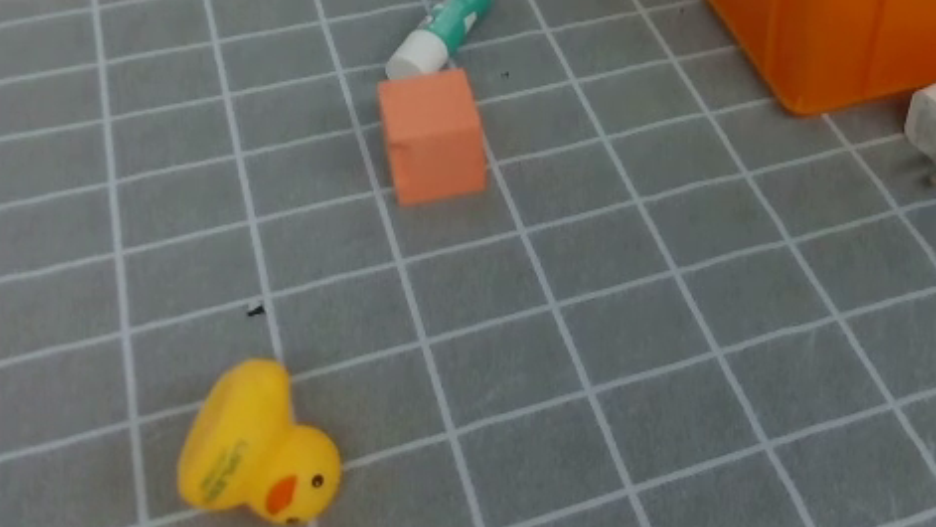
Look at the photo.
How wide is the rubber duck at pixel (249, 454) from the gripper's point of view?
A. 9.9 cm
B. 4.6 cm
B. 4.6 cm
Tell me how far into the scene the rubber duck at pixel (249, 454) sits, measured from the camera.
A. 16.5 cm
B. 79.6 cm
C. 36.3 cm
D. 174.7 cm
C. 36.3 cm
